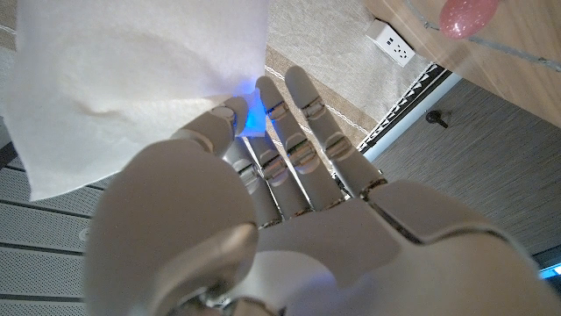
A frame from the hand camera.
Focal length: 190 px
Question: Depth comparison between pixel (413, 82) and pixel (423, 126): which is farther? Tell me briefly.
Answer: My answer is pixel (423, 126).

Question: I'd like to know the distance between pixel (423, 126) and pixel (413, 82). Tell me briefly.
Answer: roughly 104.3 cm

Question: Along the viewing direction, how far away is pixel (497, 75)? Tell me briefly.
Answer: Estimated at 32.8 cm.

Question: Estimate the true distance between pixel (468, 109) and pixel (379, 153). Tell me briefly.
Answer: That's roughly 62.7 cm.

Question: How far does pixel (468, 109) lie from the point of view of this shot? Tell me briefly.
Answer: 129.8 cm, roughly.

